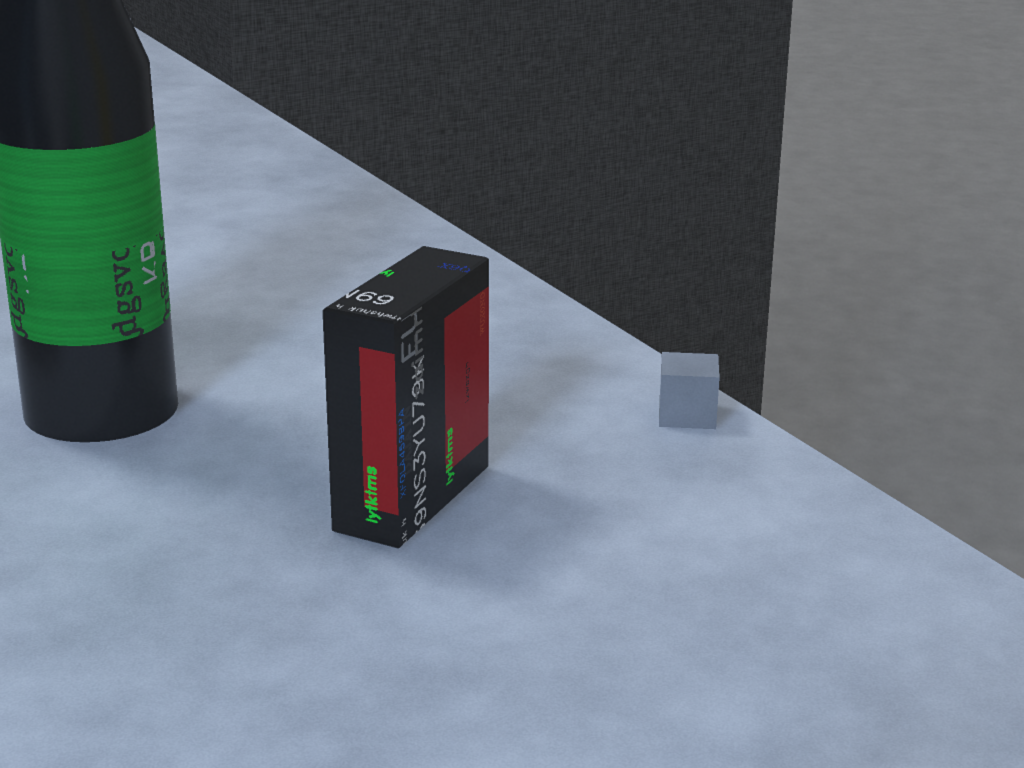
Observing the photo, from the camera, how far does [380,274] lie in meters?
0.568

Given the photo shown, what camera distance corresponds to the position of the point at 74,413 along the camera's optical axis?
632 millimetres

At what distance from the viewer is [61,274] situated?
1.995ft

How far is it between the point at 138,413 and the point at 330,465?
113 mm

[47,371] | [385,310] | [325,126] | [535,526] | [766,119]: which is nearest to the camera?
[385,310]

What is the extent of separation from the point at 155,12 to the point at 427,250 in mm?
1069

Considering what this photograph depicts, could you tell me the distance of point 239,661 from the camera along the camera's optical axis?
1.654ft

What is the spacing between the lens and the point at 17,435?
64.2 cm

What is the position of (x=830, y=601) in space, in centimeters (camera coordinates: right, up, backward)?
(10.2, -7.0, -53.8)

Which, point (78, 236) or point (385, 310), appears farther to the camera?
point (78, 236)

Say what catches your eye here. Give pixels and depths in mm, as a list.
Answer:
- cube (689, 390): 645 mm

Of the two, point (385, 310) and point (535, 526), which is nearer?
point (385, 310)

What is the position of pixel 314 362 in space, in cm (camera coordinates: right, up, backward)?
(-8.3, 0.9, -70.6)

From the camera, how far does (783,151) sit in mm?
4099

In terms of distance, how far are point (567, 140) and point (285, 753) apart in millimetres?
1207

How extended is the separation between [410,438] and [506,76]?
3.430 ft

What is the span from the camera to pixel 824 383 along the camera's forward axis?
2856mm

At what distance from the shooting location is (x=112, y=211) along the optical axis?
1.983 feet
